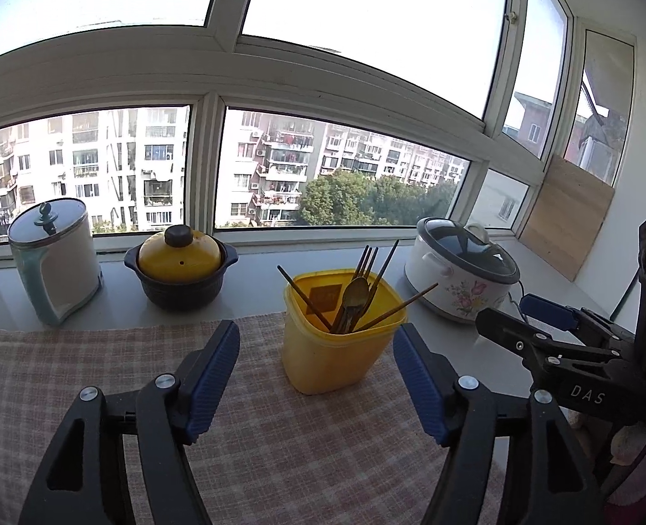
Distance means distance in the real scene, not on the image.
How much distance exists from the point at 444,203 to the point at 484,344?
584 millimetres

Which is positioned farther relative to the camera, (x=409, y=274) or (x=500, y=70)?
(x=500, y=70)

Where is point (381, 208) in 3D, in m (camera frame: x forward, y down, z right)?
(0.824, -0.162, 0.176)

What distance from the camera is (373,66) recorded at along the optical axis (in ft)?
1.80

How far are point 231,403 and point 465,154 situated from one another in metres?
0.91

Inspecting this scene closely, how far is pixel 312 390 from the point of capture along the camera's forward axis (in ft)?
1.14

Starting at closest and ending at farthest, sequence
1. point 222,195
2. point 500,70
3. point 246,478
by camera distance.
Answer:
1. point 246,478
2. point 222,195
3. point 500,70

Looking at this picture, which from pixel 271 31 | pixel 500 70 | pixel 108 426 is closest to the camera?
pixel 108 426

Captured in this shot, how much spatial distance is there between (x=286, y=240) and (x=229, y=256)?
23.3cm

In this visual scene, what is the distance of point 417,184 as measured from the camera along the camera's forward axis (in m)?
0.83

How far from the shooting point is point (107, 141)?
392mm

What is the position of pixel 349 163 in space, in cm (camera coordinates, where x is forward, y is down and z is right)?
(68.2, -25.0, 6.8)

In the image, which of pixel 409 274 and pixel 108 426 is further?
pixel 409 274

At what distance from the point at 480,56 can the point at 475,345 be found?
2.919ft

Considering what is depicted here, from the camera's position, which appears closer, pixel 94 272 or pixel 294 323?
pixel 294 323

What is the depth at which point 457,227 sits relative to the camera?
2.028ft

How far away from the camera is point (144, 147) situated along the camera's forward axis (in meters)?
0.44

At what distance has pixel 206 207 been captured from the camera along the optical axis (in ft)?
1.77

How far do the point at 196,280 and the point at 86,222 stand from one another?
0.743ft

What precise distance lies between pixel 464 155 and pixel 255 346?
828mm

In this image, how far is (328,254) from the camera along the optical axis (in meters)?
0.70

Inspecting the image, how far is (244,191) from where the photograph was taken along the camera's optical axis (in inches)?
23.71

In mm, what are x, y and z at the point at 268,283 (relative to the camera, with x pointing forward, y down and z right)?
(548, 42, -108)
